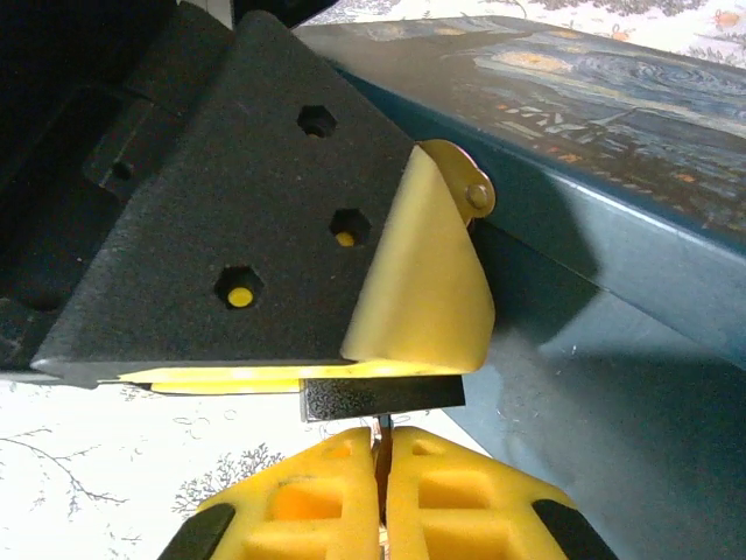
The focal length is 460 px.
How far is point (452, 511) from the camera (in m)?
0.061
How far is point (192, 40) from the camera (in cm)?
7.0
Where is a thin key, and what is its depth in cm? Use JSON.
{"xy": [381, 424], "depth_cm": 8.8}
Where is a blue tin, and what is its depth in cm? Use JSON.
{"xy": [606, 140], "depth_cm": 8.8}
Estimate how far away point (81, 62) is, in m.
0.063
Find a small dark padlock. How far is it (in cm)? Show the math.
Pixel: (386, 397)
Endpoints: (300, 401), (464, 396)
Size in the image = √((464 − 300)² + (401 − 396)²) = 164 px
Actual size ≈ 3.2 cm
Distance from the camera = focal length × actual size ÷ size in the image = 460 × 3.2 ÷ 164 = 9.0 cm
